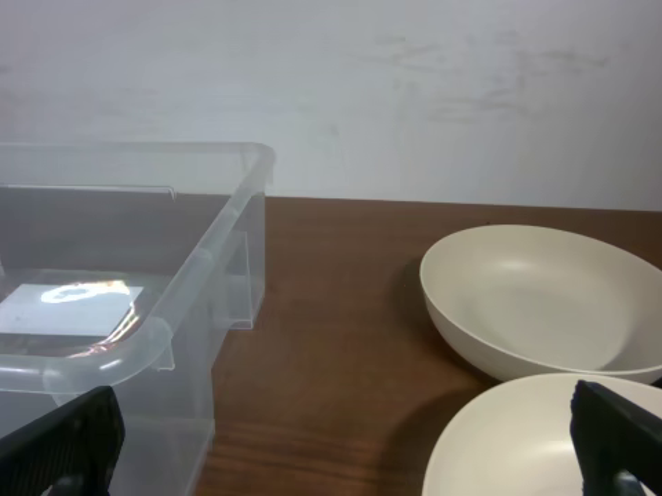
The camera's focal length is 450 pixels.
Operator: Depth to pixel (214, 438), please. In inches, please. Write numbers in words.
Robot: Eleven inches.
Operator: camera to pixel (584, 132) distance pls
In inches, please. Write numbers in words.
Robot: Twenty-two inches.
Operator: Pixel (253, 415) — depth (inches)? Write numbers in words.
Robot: Twelve inches.
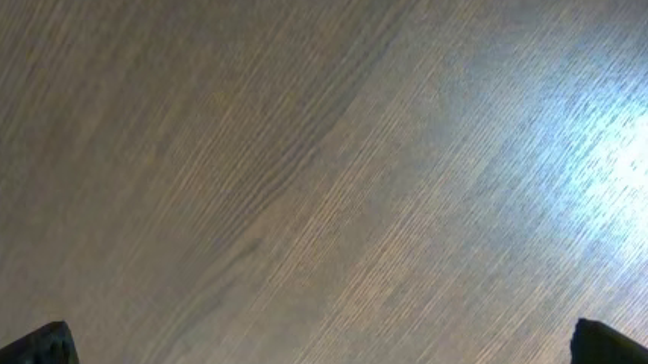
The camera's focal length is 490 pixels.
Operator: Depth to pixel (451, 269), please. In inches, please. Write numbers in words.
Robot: Fourteen inches.
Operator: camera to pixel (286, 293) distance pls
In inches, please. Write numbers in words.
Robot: Fourteen inches.
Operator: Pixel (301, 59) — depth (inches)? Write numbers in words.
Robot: Twelve inches.
